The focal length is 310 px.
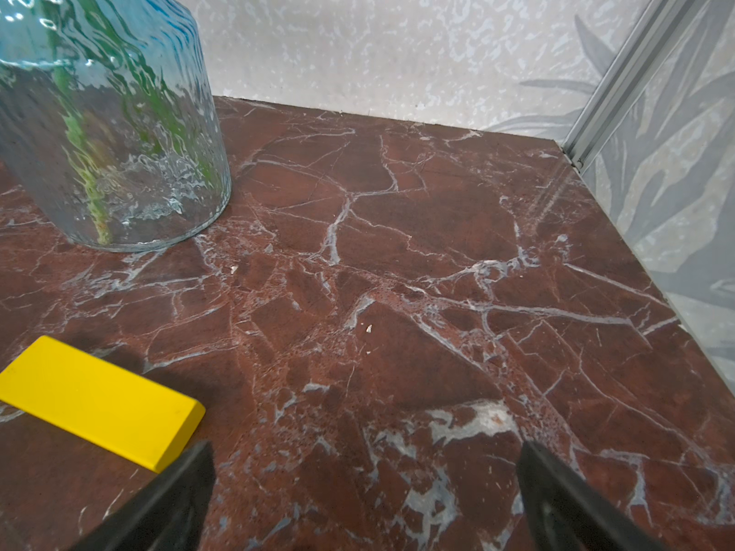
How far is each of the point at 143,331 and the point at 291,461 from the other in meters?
0.114

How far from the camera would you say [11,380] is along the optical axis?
0.486ft

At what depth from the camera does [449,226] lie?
278 mm

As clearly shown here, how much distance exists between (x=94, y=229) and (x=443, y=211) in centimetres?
26.3

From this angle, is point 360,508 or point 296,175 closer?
point 360,508

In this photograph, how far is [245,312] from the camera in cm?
20.0

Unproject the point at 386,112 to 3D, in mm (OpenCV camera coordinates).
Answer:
(25, -203, 415)

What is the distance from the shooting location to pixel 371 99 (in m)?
0.403

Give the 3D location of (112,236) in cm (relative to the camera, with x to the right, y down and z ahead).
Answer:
(-16.8, -2.4, 20.2)

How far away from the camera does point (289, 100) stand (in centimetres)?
40.2

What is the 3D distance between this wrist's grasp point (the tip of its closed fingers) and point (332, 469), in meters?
0.074

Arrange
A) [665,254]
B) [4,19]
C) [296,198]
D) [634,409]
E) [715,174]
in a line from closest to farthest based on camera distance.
[4,19], [634,409], [296,198], [715,174], [665,254]

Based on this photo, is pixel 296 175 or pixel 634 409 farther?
pixel 296 175

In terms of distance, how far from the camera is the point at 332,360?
189 millimetres

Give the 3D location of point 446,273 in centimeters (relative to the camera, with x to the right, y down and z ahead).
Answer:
(6.2, -0.1, 24.5)

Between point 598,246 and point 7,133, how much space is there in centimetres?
41.8

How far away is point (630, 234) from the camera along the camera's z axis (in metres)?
0.375

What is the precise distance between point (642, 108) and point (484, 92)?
0.181m

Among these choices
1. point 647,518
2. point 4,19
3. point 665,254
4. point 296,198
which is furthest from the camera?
point 665,254

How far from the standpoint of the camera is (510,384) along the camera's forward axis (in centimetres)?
19.6

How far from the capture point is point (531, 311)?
23.4 centimetres

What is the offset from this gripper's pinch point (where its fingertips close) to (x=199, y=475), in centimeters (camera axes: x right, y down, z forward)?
(-4.7, 0.2, -0.9)

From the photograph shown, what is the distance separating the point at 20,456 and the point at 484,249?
308mm

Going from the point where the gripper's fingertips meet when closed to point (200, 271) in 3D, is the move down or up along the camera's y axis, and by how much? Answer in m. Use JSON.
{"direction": "up", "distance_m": 0.054}

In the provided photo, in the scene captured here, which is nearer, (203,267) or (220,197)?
(203,267)

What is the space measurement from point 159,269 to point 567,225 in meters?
0.351

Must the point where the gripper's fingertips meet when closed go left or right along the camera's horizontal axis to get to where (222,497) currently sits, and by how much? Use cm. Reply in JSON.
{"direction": "left", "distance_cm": 6.7}
